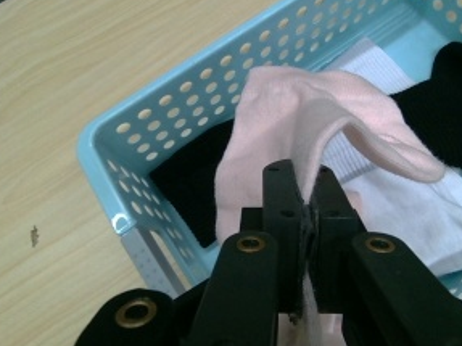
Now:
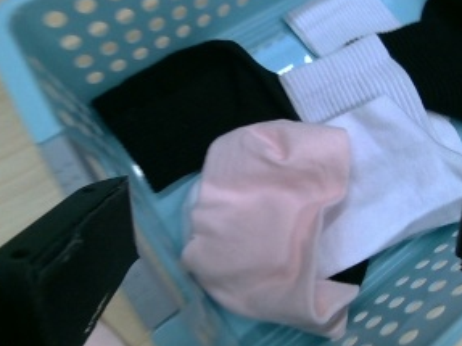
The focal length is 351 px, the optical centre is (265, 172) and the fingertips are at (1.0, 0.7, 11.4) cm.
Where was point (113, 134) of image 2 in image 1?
[167, 199]
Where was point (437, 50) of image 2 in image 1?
[444, 108]
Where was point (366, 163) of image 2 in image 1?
[380, 218]
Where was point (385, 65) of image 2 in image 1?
[395, 127]
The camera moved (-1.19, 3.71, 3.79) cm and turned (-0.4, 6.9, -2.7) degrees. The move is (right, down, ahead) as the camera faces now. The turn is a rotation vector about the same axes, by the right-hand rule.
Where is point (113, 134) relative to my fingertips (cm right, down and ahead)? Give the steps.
Match in image 1: (167, 199)
Lens distortion: small
Corrected for the turn = (167, 199) rotated by (0.4, -6.9, 2.7) degrees = (119, 192)
Shift in y = 192 − 134 = 58 px
Pixels from centre = 192 − 172 = 20 px
Depth = (focal length × move down − pixels from centre × move ahead) / shift = (351 × 3.71 − 20 × 3.79) / 58 = (1302.21 − 75.8) / 58 = 1226.41 / 58 = 21.1 cm
Right of the camera = (x − centre x) × depth / focal length = (113 − 265) × 21.1 / 351 = -9.1 cm
Down from the camera = (y − centre y) × depth / focal length = (134 − 172) × 21.1 / 351 = -2.3 cm
From the fingertips = (right, down, depth) − fingertips = (-9.1, -2.3, 21.1) − (1.0, 0.7, 11.4) = (-10.1, -3.0, 9.7) cm
Between the fingers? no
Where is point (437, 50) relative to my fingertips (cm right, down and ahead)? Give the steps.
Match in image 1: (444, 108)
Lens distortion: small
Corrected for the turn = (444, 108) rotated by (0.4, -6.9, 2.7) degrees = (396, 116)
Shift in y = 116 − 50 = 66 px
Pixels from centre = 116 − 172 = -56 px
Depth = (focal length × move down − pixels from centre × move ahead) / shift = (351 × 3.71 − (-56) × 3.79) / 66 = (1302.21 − (-212.24)) / 66 = 1514.45 / 66 = 22.9 cm
Right of the camera = (x − centre x) × depth / focal length = (437 − 265) × 22.9 / 351 = 11.2 cm
Down from the camera = (y − centre y) × depth / focal length = (50 − 172) × 22.9 / 351 = -8.0 cm
From the fingertips = (right, down, depth) − fingertips = (11.2, -8.0, 22.9) − (1.0, 0.7, 11.4) = (10.2, -8.7, 11.5) cm
Between the fingers? no
